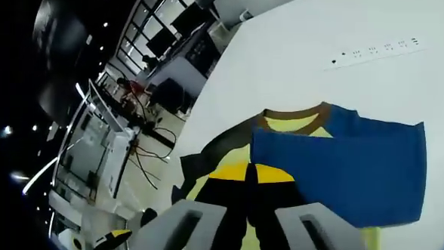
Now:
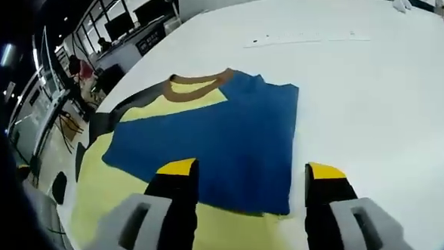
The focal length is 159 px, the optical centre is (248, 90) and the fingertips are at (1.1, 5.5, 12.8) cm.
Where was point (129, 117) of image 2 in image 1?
[230, 160]
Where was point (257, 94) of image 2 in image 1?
[367, 133]
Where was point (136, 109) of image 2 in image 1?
[236, 151]
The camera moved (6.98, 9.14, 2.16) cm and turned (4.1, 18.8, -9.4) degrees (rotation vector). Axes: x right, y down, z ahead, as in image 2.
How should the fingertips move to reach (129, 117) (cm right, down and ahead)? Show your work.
In image 1: (230, 160)
Lens distortion: large, but it mostly cancels out here
With the camera's turn undone = (230, 160) rotated by (-4.1, -18.8, 9.4) degrees = (157, 174)
Parallax in y = 174 - 117 = 57 px
Pixels from centre = 174 - 90 = 84 px
Depth = (focal length * move down - pixels from centre * move ahead) / parallax = (159 * 9.14 - 84 * 2.16) / 57 = (1453.26 - 181.44) / 57 = 1271.82 / 57 = 22.3 cm
Right of the camera: about -21.2 cm
Down from the camera: about 4.8 cm
From the fingertips = (right, down, depth) - fingertips = (-21.2, 4.8, 22.3) - (1.1, 5.5, 12.8) = (-22.3, -0.7, 9.5) cm
Between the fingers? no
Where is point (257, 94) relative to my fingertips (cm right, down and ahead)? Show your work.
In image 1: (367, 133)
Lens distortion: too large to triangulate
Estimated depth: about 20.5 cm
Right of the camera = (x - centre x) * depth / focal length = (257 - 248) * 20.5 / 159 = 1.2 cm
Down from the camera = (y - centre y) * depth / focal length = (94 - 90) * 20.5 / 159 = 0.5 cm
From the fingertips = (right, down, depth) - fingertips = (1.2, 0.5, 20.5) - (1.1, 5.5, 12.8) = (0.1, -5.0, 7.7) cm
Between the fingers? no
